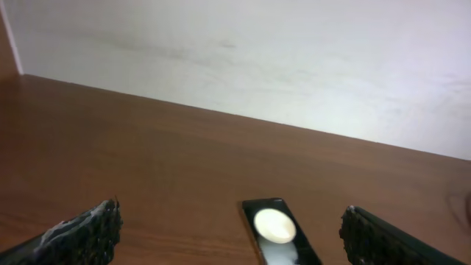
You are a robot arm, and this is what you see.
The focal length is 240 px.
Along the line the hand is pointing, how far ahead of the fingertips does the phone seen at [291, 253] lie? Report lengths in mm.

Something like 127 mm.

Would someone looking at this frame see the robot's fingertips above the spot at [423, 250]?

Yes.

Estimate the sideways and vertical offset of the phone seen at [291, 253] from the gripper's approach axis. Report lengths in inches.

The gripper should go 2.7 in right and 7.5 in down.

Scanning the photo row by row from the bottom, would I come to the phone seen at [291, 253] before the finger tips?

Yes.

